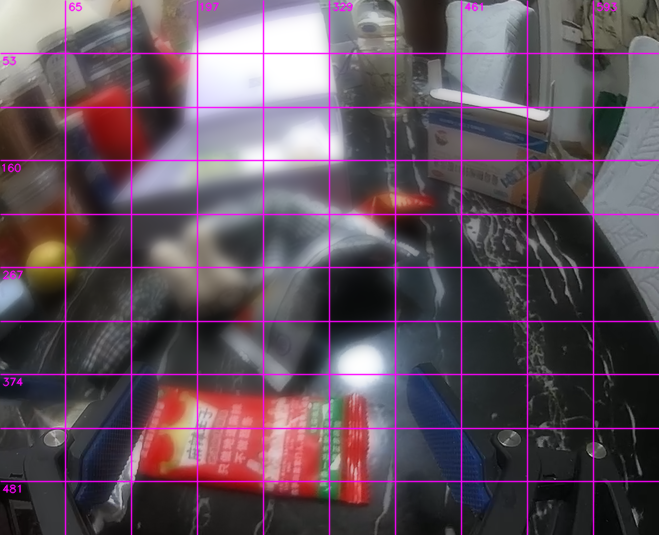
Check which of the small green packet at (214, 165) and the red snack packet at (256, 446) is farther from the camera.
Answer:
small green packet
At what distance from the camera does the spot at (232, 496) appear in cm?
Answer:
14.0
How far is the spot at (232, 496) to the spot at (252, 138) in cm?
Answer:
44.2
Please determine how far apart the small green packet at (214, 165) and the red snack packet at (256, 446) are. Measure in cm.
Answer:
34.6
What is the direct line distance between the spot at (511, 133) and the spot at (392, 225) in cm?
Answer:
13.7
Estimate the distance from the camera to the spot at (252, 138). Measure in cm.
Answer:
45.8
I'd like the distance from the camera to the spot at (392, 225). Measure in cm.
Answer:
26.4
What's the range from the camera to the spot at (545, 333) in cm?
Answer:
18.8
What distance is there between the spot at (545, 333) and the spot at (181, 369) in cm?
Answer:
23.8
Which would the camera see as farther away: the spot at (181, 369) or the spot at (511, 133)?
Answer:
spot at (511, 133)
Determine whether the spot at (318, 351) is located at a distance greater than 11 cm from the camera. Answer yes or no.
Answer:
Yes
